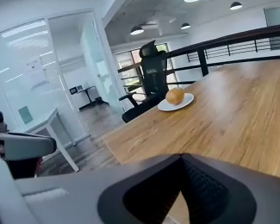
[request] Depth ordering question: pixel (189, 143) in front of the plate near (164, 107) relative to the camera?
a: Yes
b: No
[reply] a
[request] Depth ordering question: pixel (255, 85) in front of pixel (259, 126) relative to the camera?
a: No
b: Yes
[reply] a
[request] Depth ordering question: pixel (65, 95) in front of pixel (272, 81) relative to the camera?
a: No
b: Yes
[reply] a
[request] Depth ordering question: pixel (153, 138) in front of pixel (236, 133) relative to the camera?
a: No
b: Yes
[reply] a
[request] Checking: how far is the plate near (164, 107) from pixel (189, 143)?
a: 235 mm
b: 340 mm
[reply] a
